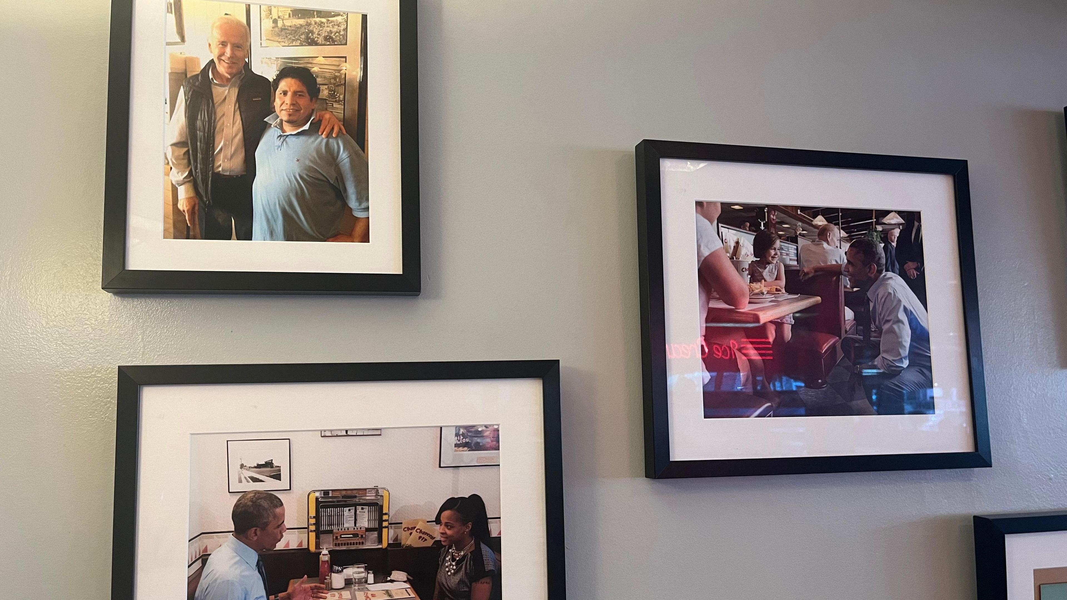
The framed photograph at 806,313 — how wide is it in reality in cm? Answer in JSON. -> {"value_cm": 38.4}
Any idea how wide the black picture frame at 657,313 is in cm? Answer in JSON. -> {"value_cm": 36.1}
